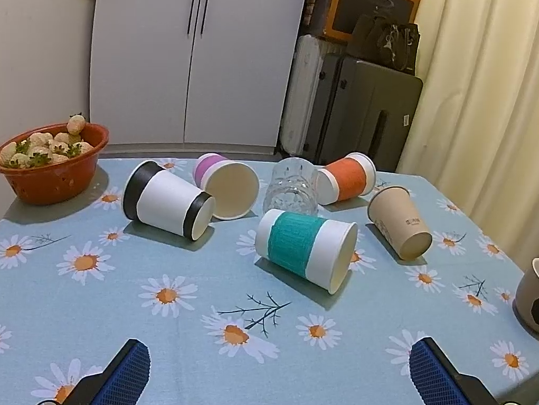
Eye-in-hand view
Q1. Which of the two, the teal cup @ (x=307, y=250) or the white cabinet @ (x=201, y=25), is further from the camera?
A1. the white cabinet

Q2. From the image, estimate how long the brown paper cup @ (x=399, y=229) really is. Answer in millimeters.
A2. 106 millimeters

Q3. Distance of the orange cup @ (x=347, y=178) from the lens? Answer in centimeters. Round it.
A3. 47 centimeters

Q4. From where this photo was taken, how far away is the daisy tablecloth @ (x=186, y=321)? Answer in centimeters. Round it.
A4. 28 centimeters

